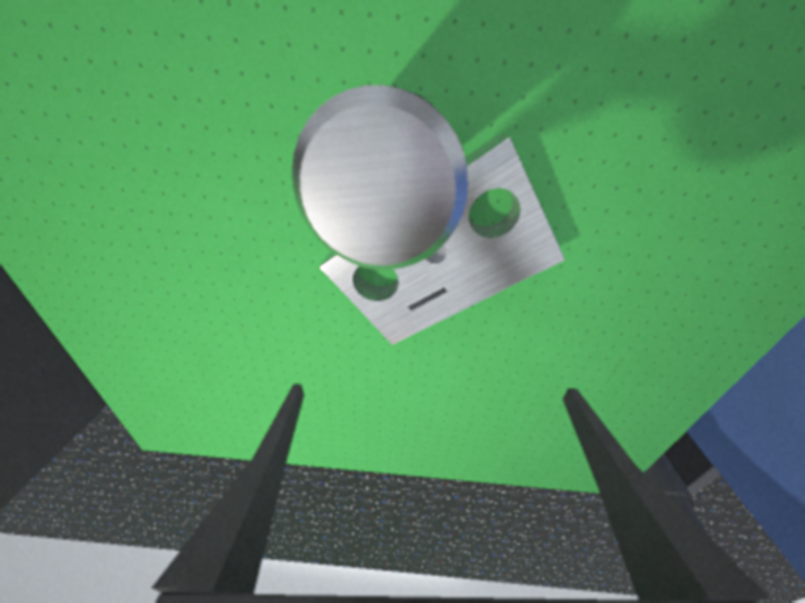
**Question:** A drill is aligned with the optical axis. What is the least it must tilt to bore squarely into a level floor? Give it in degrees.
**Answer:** 34

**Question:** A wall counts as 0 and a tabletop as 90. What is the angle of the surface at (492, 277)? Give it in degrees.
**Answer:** 90

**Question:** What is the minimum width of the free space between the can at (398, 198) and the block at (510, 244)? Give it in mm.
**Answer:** 6

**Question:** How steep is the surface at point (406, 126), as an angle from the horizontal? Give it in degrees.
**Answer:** 0

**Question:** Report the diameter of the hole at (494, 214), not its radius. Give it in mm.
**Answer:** 34

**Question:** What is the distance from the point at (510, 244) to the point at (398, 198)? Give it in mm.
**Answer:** 144

